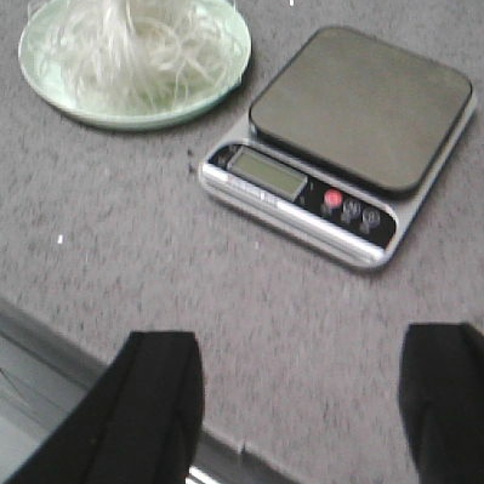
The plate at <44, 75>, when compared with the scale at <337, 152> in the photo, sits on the left.
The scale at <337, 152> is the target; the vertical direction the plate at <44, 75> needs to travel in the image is down.
